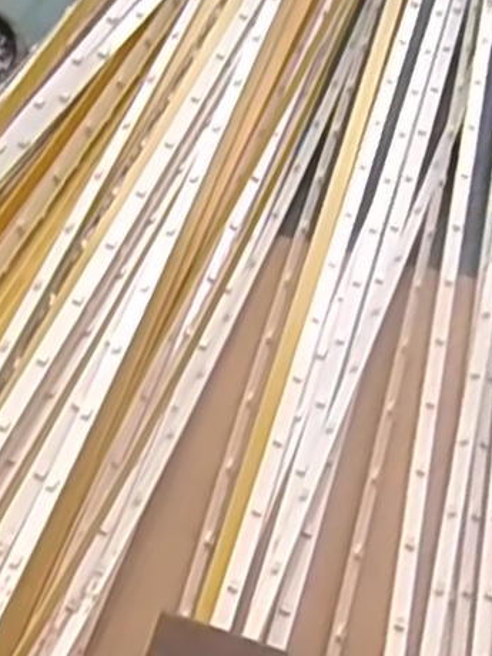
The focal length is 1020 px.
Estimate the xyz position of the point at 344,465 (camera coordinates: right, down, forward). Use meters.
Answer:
(0.030, 0.043, 0.318)

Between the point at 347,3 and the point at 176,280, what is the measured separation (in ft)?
0.530

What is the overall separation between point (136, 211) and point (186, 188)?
0.023 m

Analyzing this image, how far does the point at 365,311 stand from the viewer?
35.3 centimetres

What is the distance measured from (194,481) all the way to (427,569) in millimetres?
73

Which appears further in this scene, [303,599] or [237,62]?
[237,62]

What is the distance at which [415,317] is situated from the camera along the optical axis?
0.350 metres

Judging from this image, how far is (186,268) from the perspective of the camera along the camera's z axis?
0.348 m

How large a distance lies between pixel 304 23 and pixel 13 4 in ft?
0.403

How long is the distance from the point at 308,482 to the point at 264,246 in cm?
9.5

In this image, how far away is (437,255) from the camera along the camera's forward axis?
0.370 meters

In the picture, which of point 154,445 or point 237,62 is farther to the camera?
point 237,62

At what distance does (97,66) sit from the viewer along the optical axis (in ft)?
1.259

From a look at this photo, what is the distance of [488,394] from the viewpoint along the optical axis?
13.32 inches

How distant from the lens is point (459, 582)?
11.82 inches

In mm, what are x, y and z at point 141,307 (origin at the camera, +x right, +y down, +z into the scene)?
(-34, -6, 327)

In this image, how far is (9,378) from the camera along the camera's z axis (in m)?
0.306

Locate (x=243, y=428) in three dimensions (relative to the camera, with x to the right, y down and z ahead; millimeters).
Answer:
(-1, 32, 322)

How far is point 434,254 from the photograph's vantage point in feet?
1.213

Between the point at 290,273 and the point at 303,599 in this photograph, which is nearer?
the point at 303,599

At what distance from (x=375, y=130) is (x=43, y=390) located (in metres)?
0.178
